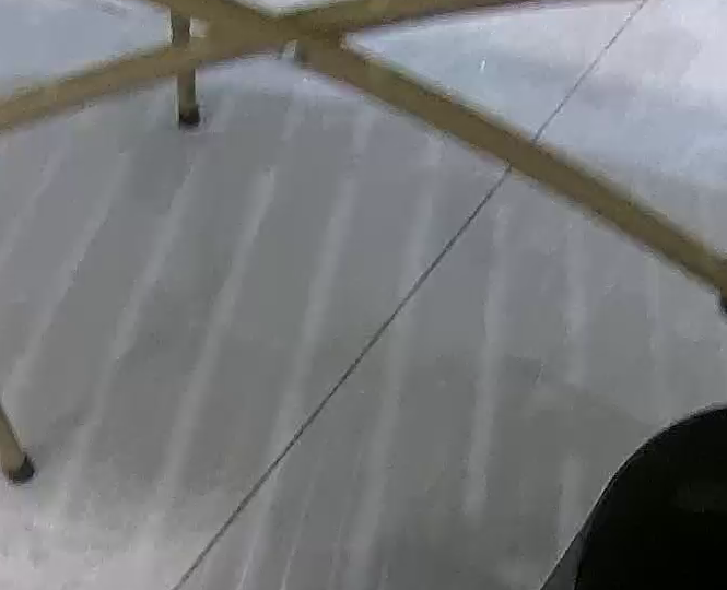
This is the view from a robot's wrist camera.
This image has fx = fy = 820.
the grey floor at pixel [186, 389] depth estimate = 623 millimeters
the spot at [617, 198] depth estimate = 285 millimeters
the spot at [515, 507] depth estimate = 578 millimeters
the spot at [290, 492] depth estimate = 572 millimeters
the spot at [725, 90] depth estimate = 984 millimeters
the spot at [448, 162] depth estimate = 819 millimeters
